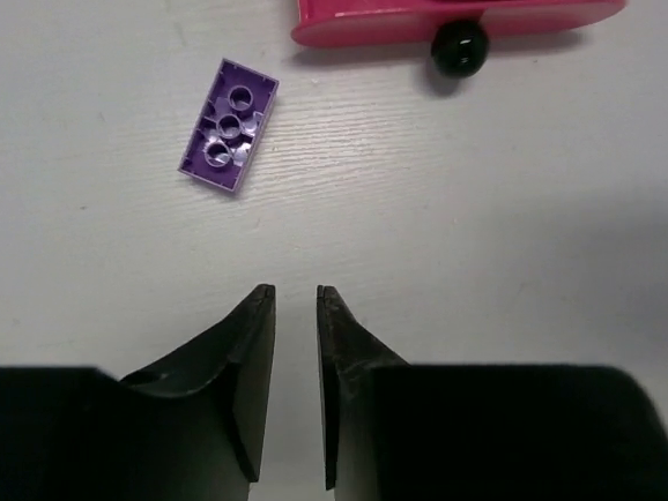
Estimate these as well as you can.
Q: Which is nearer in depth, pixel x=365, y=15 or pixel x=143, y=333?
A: pixel x=365, y=15
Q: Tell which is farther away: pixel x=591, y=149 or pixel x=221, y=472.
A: pixel x=591, y=149
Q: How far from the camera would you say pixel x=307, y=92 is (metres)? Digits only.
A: 0.260
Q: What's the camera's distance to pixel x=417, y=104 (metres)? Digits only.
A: 0.268
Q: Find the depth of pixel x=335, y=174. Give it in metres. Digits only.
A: 0.263
